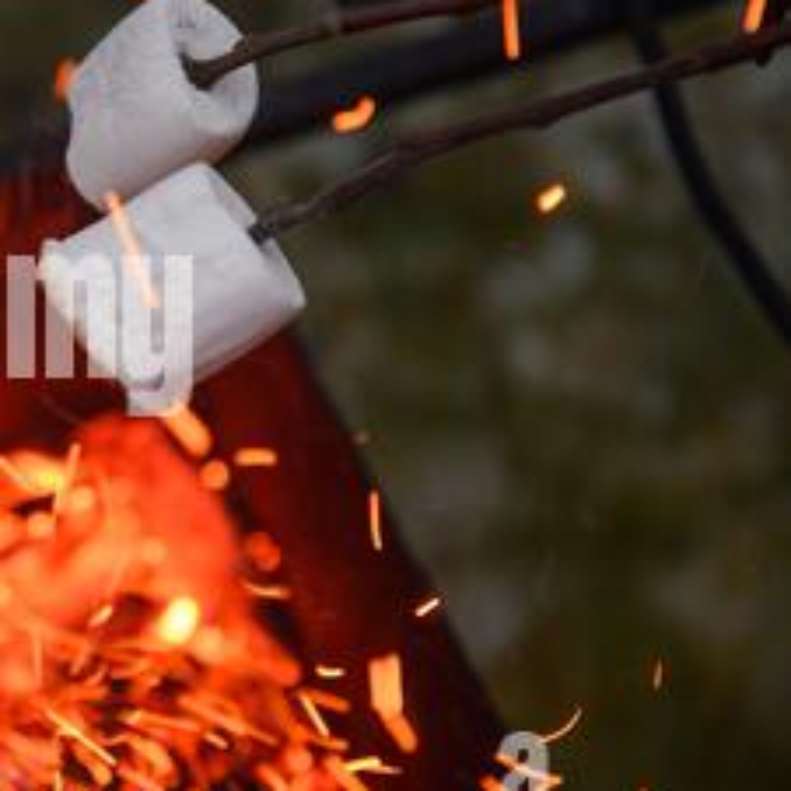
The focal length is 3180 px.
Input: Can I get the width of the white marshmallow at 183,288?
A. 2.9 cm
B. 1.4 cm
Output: A. 2.9 cm
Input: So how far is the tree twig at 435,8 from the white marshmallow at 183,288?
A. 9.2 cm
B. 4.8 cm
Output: B. 4.8 cm
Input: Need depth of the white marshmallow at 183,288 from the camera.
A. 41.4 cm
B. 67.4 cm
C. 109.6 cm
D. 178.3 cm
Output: A. 41.4 cm
